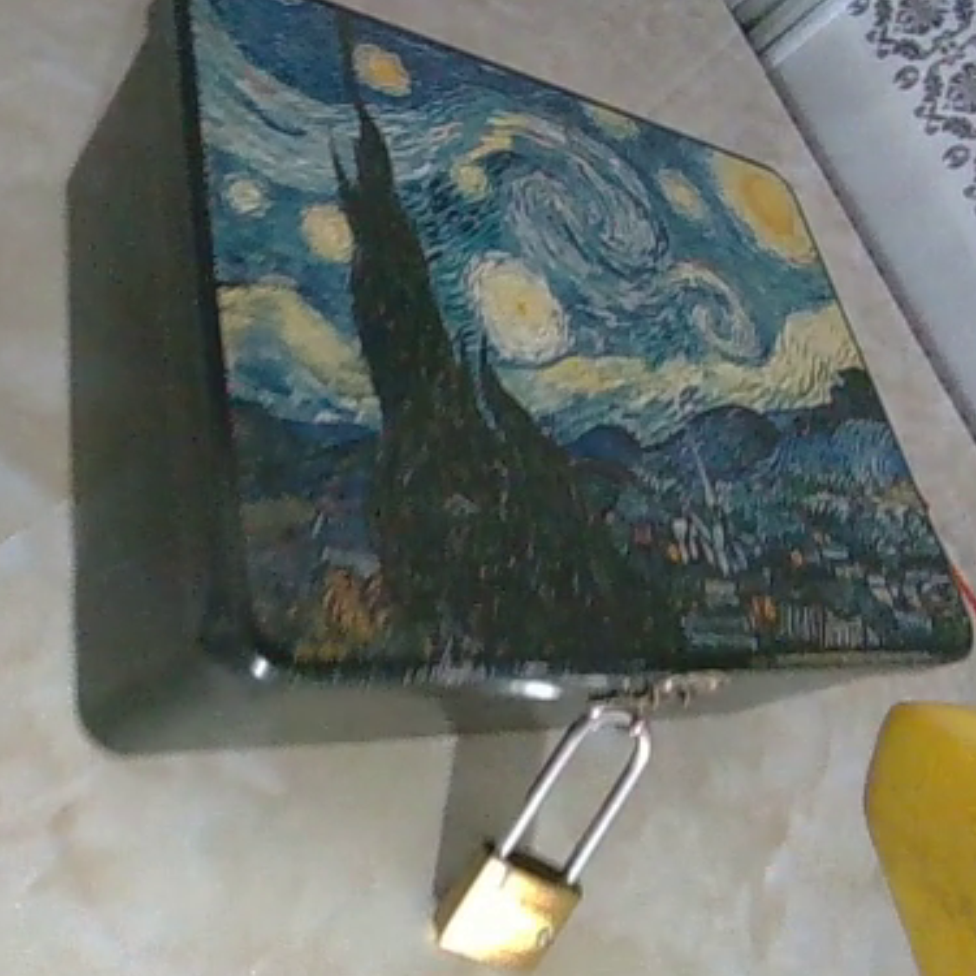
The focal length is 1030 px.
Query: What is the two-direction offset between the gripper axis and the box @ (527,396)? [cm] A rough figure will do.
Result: 4 cm right / 4 cm down
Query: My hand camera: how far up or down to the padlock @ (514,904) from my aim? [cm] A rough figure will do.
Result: 16 cm down
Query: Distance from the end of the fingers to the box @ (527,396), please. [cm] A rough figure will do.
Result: About 16 cm
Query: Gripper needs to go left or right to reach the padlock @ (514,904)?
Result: Right
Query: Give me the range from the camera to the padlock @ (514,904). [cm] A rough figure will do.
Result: About 25 cm
